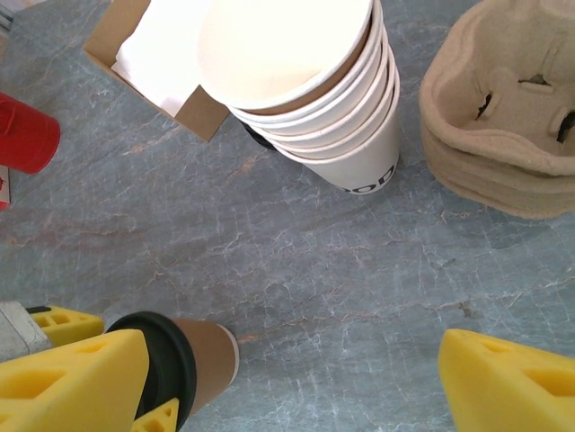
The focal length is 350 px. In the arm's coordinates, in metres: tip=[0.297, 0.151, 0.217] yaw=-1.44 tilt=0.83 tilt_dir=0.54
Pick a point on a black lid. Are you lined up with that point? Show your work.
Black lid: pixel (172, 378)
Spot straight below the gripper: (397, 326)
Offset right in the image ≈ -0.124 m
Offset up in the image ≈ -0.030 m
Image right, in the arm's axes = (cos(yaw), sin(yaw)) = (cos(-1.44), sin(-1.44)) = (0.130, -0.991)
Image up, in the arm's axes = (-sin(yaw), cos(yaw)) = (0.991, 0.130)
Move = offset right * image right + offset up * image up = -0.124 * (0.130, -0.991) + (-0.030) * (0.991, 0.130) = (-0.046, 0.119) m
Target = tip + move = (0.297, 0.151) + (-0.046, 0.119) = (0.251, 0.270) m
Distance to move = sqrt((-0.046)^2 + 0.119^2) = 0.128 m
Lined up (within 0.02 m)? 0.128 >= 0.02, so no
